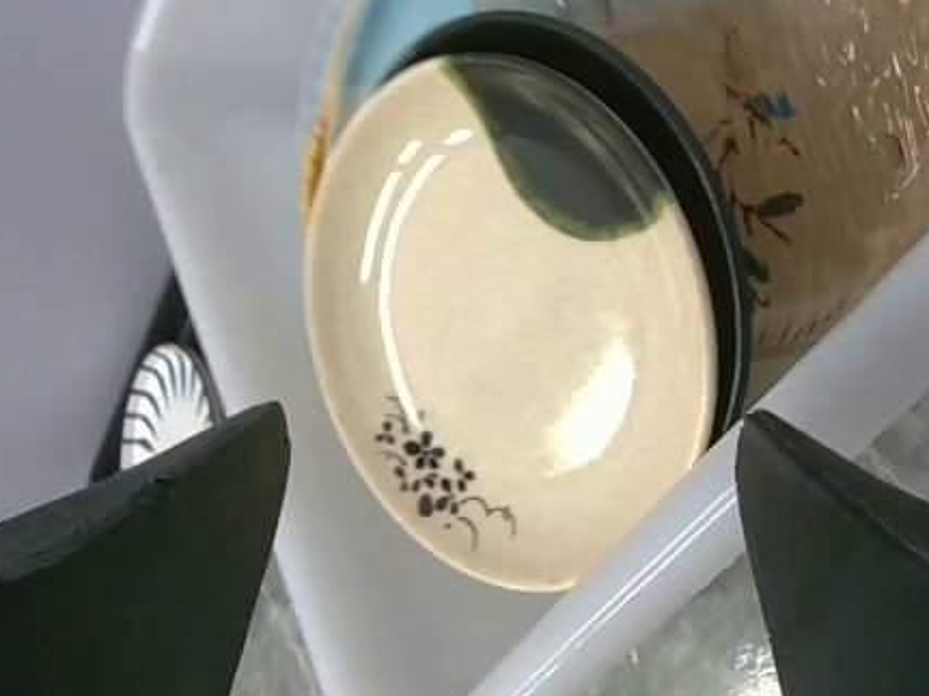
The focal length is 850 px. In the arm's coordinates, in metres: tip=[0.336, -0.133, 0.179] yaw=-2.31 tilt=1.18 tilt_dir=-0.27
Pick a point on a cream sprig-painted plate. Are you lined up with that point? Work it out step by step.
Cream sprig-painted plate: pixel (511, 328)
Going straight down, the gripper lands at: (927, 418)
Error right in the picture ≈ -0.073 m
Error up in the picture ≈ 0.027 m
Picture right, in the arm's axes = (cos(yaw), sin(yaw)) = (cos(-2.31), sin(-2.31)) = (-0.674, -0.739)
Picture up, in the arm's axes = (-sin(yaw), cos(yaw)) = (0.739, -0.674)
Move = error right * picture right + error up * picture up = -0.073 * (-0.674, -0.739) + 0.027 * (0.739, -0.674) = (0.069, 0.036) m
New position = tip + move = (0.336, -0.133) + (0.069, 0.036) = (0.405, -0.097) m
Length of the move = sqrt(0.069^2 + 0.036^2) = 0.078 m
Lined up (within 0.02 m)? 0.078 >= 0.02, so no
